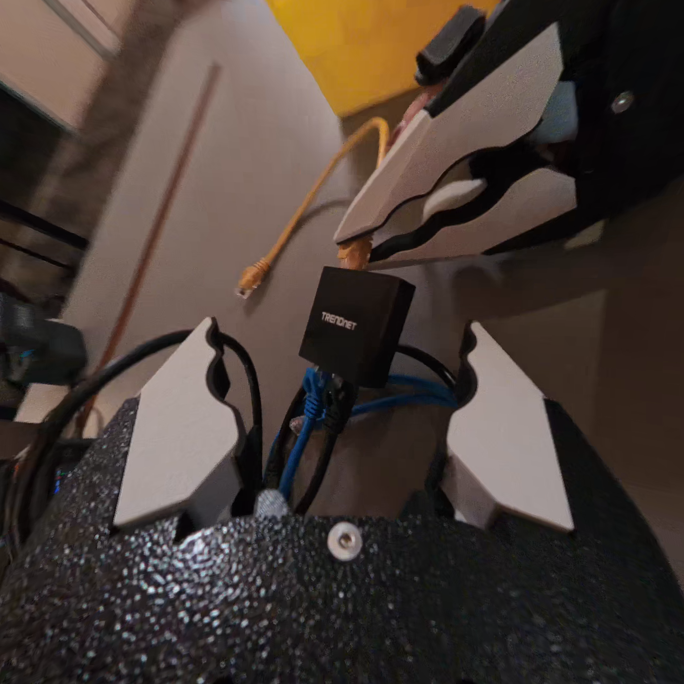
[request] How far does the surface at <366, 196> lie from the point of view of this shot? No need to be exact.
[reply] Roughly 5 inches
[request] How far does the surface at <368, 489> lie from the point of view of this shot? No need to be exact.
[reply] Roughly 7 inches
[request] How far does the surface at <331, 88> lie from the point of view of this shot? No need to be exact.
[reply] Roughly 10 inches
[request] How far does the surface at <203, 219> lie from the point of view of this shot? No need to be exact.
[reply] Roughly 13 inches
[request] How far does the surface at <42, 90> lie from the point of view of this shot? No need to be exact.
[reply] Roughly 105 inches
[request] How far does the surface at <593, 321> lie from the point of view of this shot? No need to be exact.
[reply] Roughly 6 inches
